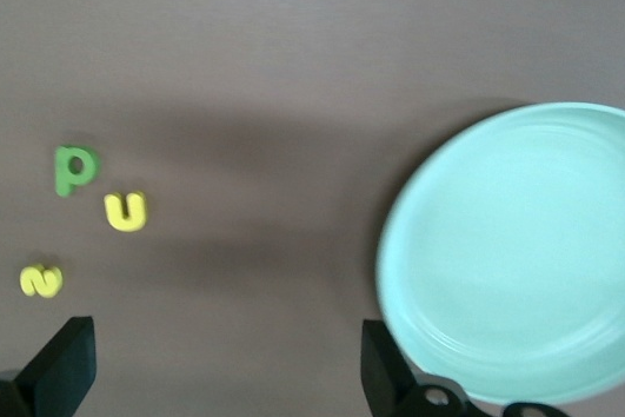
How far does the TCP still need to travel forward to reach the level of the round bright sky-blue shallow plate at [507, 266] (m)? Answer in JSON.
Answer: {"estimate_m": 0.13}
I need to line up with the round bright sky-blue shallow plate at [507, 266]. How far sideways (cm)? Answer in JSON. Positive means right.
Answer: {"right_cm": 17}
